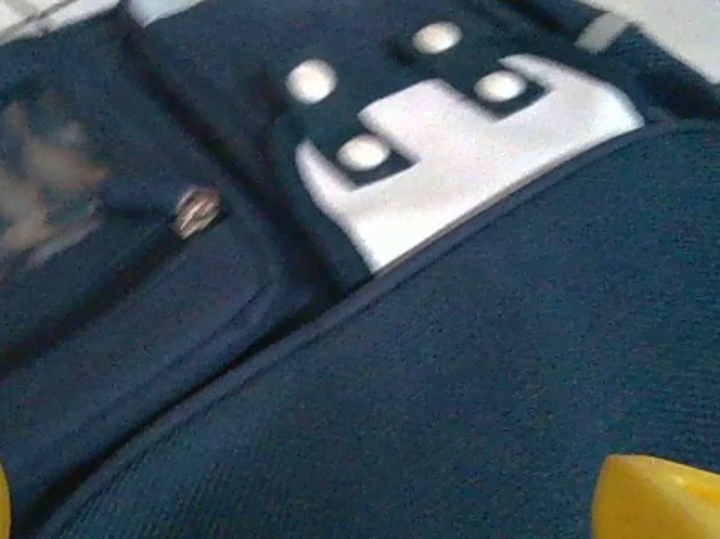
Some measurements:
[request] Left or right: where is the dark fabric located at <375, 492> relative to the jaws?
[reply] right
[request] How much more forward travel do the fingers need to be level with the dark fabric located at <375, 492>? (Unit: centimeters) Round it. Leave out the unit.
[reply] 5
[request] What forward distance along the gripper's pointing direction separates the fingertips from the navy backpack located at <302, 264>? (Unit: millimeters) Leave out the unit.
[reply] 108
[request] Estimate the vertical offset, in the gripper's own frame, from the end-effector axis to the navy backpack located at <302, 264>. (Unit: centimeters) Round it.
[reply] 3 down
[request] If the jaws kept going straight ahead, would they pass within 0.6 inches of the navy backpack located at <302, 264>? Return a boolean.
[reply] False
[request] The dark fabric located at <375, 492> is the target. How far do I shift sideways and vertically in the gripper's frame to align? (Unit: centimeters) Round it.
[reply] 2 right, then 5 down
